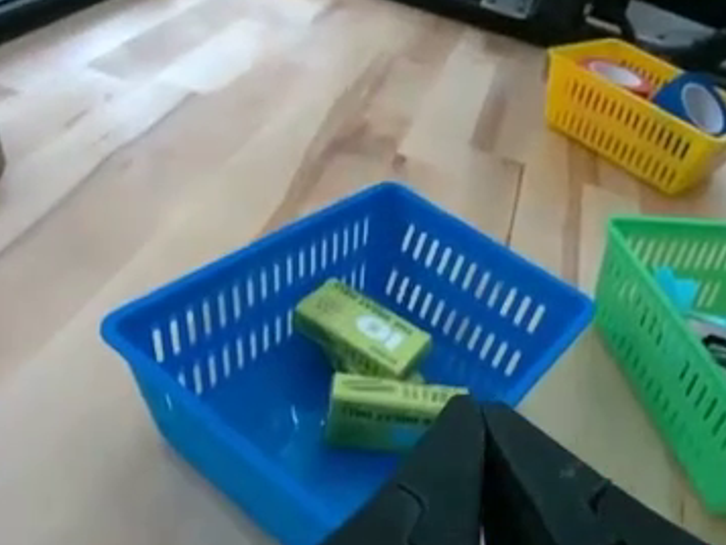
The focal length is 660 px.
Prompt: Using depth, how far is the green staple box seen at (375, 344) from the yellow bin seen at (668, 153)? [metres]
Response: 0.322 m

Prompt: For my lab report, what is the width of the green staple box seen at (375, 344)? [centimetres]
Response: 3.1 cm

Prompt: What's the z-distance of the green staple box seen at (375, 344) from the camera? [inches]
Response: 10.6 in

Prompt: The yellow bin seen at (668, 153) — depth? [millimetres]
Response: 484 mm

